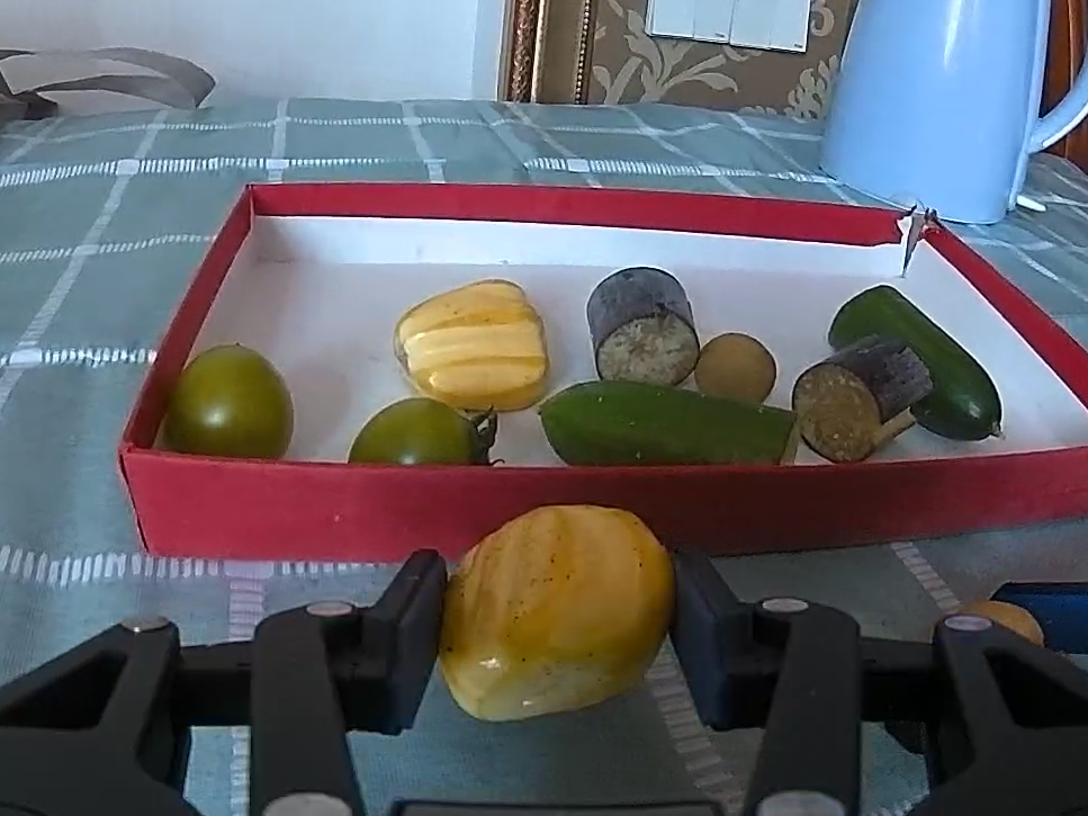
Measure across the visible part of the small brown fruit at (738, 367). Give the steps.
True size ≈ 2.7 cm
Opposite edges: (699, 359), (777, 375)
Size in pixels = √((777 − 699)² + (375 − 359)²) = 80 px
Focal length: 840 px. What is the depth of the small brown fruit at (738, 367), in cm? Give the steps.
Depth = focal length × true size / size in pixels = 840 × 2.7 / 80 = 28.4 cm
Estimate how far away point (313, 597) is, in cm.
18.9
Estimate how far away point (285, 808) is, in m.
0.061
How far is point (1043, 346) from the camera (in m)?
0.298
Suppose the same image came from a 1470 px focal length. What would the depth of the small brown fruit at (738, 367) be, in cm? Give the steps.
Depth = focal length × true size / size in pixels = 1470 × 2.7 / 80 = 49.6 cm
